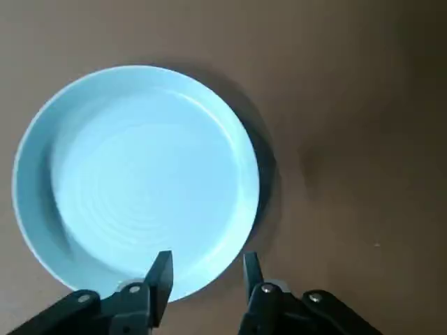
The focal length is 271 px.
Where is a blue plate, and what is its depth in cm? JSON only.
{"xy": [136, 181], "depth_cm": 22.4}
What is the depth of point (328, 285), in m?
0.237
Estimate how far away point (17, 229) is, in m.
0.219
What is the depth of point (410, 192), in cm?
24.2
